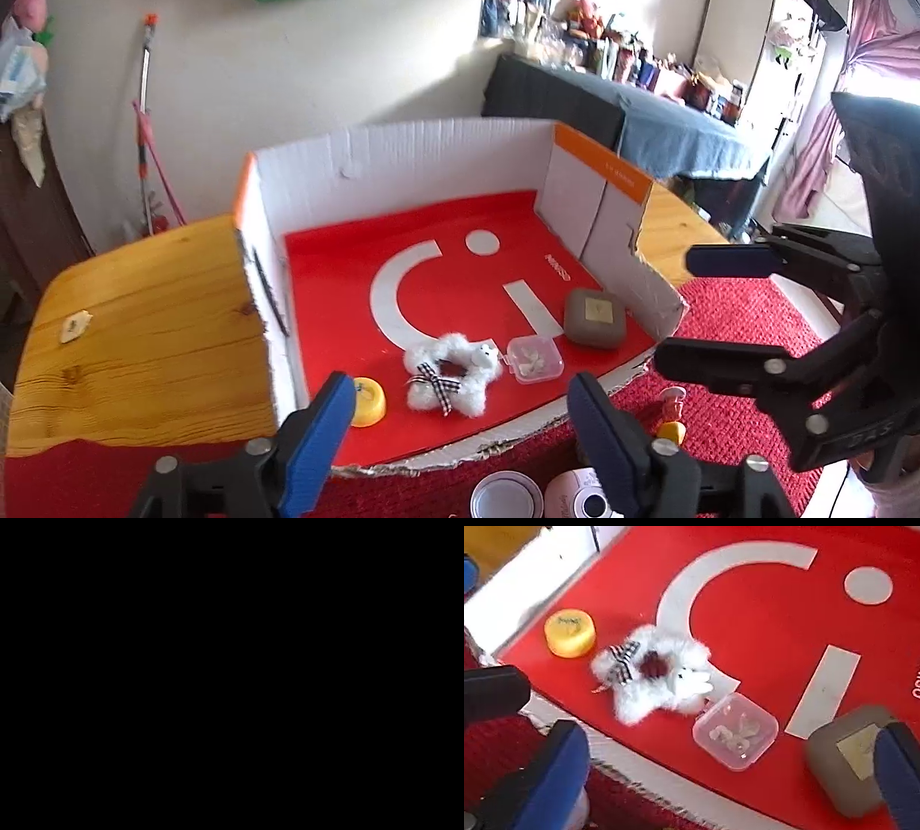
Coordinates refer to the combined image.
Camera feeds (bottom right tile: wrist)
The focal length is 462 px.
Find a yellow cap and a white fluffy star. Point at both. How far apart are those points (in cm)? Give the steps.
Yellow cap: pixel (569, 629), depth ~ 25.4 cm
White fluffy star: pixel (657, 680), depth ~ 23.6 cm
Gap in the image plane ~ 6.0 cm
Depth gap = 25.4 - 23.6 = 1.8 cm
Straight-line distance = sqrt(gap in the image plane**2 + depth gap**2) = sqrt(6.0**2 + 1.8**2) = 6.3 cm
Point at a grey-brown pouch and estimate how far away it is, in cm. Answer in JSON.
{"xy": [848, 759], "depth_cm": 20.3}
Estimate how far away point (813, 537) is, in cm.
32.2
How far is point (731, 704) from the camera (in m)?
0.242
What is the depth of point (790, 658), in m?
0.259
